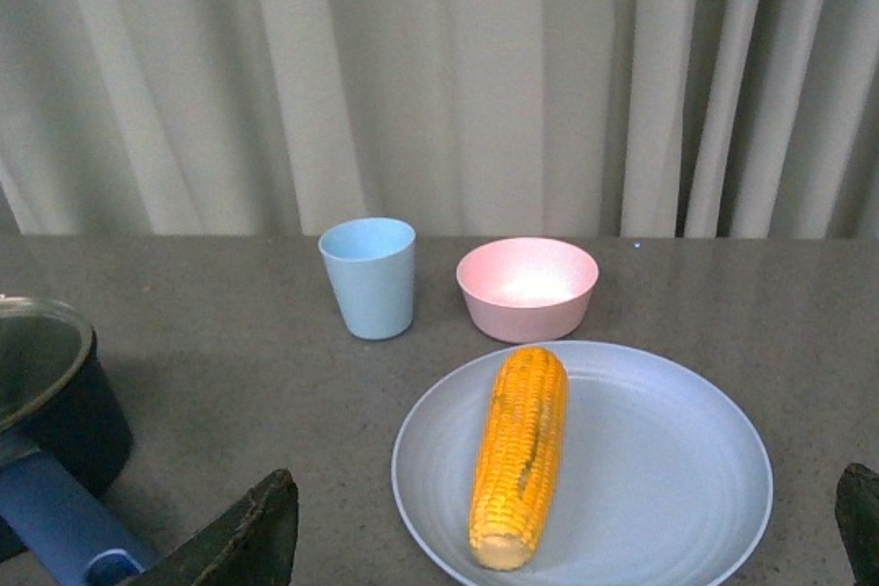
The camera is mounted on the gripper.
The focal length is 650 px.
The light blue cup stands 8.2 cm high.
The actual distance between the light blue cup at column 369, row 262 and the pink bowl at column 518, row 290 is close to 15.8 cm.
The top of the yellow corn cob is 5.4 cm above the work surface.
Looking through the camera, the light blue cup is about 50.1 cm away.
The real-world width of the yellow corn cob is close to 4.7 cm.
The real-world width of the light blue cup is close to 6.6 cm.
